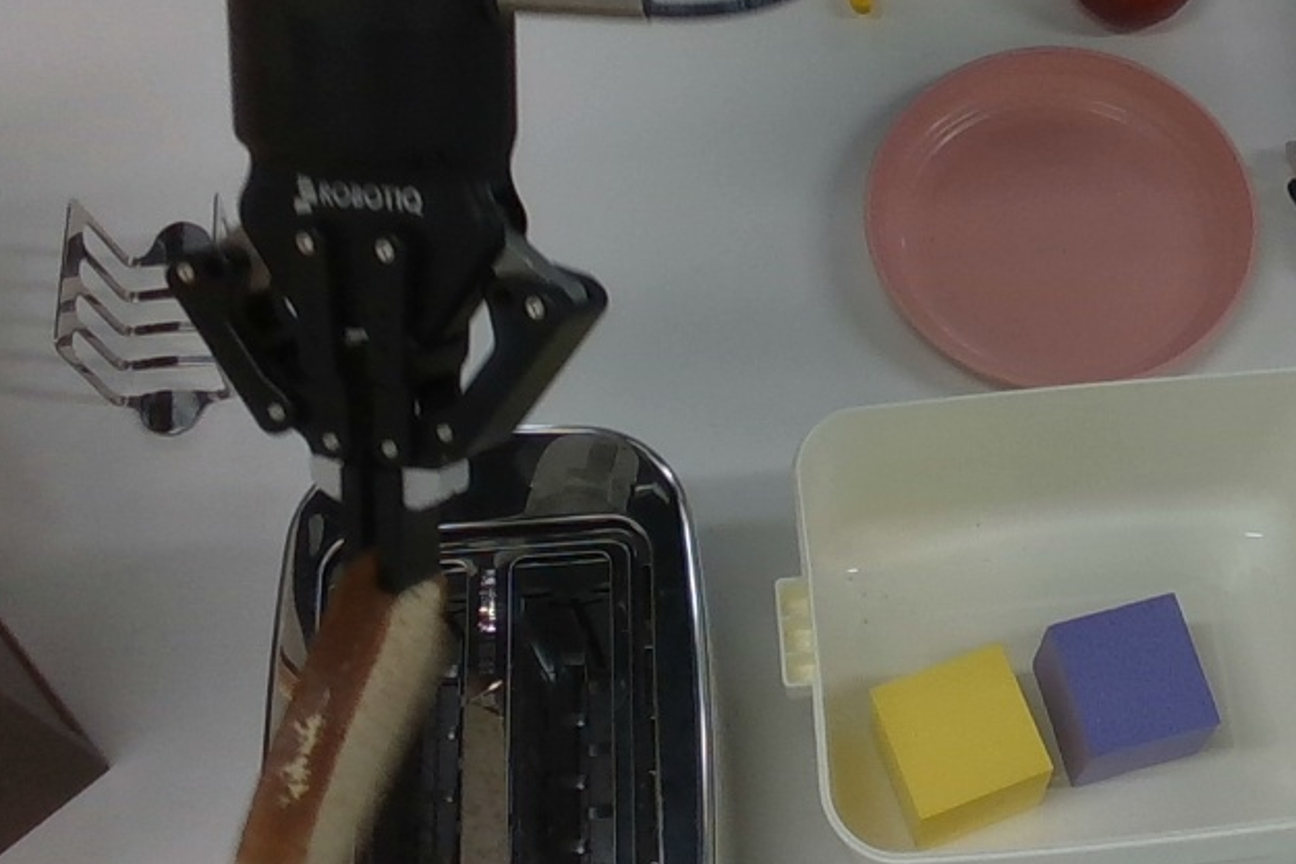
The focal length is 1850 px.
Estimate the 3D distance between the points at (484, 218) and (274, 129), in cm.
5.7
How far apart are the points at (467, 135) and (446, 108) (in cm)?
1.0
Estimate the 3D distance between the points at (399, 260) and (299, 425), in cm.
6.9
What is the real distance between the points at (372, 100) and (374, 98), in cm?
0.1
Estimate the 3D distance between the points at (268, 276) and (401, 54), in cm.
9.7
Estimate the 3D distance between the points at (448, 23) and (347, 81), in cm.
3.0
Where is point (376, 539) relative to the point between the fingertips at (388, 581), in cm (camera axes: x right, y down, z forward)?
0.1, -1.3, -1.5
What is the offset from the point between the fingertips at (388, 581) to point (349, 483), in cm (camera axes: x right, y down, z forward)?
-0.7, -2.9, -1.5
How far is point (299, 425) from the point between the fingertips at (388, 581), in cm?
5.2
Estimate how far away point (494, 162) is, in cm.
50.0
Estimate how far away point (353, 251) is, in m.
0.507
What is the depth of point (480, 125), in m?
0.492
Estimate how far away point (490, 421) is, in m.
0.518
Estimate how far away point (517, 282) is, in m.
0.499
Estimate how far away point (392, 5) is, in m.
0.471
